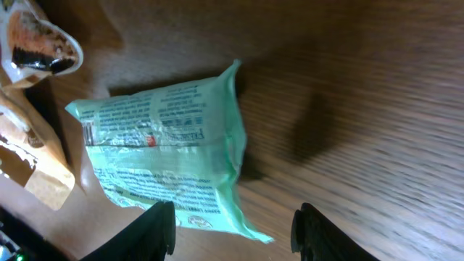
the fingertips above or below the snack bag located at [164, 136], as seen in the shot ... Below.
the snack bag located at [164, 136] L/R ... Left.
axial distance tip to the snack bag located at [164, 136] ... 2 cm.
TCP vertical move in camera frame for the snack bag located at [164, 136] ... Up.
